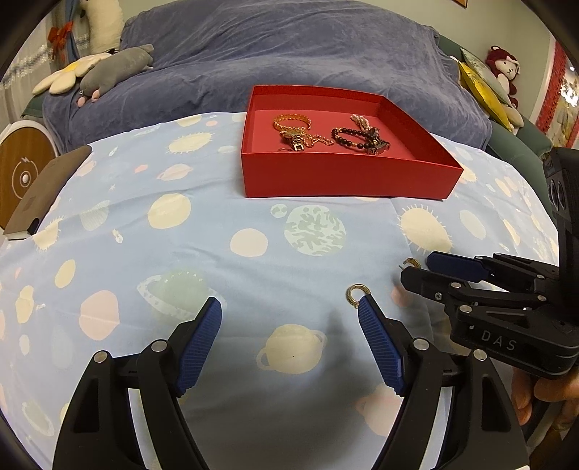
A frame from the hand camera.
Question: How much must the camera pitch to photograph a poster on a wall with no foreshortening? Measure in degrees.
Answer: 52

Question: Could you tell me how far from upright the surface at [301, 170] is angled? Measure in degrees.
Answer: 2

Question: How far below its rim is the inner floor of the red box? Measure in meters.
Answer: 0.047

